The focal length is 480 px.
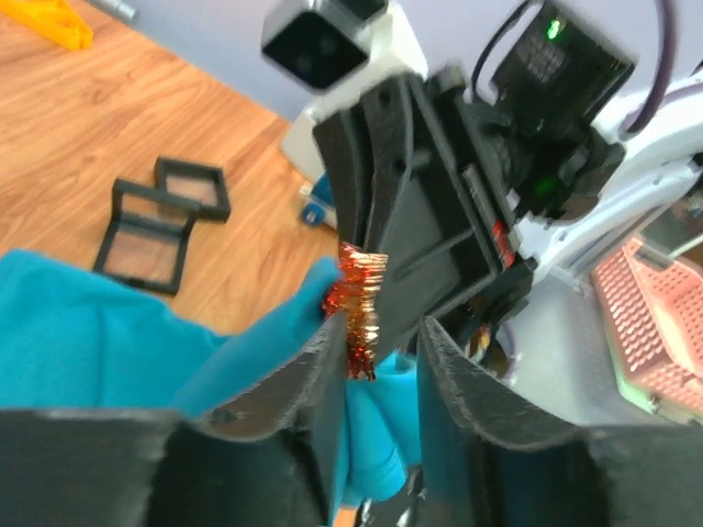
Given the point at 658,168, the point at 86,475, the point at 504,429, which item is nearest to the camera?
the point at 86,475

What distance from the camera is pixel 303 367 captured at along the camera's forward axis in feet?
0.328

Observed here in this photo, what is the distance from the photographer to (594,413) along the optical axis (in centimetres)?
59.3

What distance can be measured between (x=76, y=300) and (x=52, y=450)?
1.331 feet

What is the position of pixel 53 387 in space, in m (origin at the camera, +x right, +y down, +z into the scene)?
(-0.210, 0.087, 0.348)

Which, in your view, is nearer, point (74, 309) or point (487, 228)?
point (487, 228)

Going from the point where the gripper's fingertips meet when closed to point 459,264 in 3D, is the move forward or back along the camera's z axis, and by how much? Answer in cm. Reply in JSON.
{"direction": "forward", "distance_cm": 6.3}

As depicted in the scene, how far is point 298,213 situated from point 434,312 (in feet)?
1.355

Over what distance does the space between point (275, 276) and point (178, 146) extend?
0.202 meters

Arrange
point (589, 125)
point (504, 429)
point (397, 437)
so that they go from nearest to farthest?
1. point (504, 429)
2. point (397, 437)
3. point (589, 125)

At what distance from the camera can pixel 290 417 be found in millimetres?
73

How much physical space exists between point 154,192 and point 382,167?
10.82 inches

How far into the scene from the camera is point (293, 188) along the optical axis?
24.21 inches

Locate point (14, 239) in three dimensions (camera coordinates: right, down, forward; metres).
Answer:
(-0.276, -0.019, 0.408)

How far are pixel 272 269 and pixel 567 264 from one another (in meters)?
0.504

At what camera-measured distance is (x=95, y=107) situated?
0.552 meters

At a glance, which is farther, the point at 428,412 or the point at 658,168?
the point at 658,168

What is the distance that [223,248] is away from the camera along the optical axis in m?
0.500

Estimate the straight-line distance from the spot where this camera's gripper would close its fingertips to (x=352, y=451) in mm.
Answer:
47

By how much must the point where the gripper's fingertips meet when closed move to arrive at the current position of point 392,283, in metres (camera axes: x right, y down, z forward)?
(0.007, -0.011, 0.036)

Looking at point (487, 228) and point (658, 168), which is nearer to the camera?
point (487, 228)

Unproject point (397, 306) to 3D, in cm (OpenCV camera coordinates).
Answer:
(1.8, 1.7, 18.4)

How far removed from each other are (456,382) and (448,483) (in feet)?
0.066

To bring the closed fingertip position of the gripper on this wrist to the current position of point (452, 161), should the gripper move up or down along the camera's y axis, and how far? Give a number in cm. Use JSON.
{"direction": "up", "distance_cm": 6.4}

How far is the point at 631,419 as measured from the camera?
61.6 cm

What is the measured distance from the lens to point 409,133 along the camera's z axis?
197mm

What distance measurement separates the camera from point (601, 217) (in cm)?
44.5
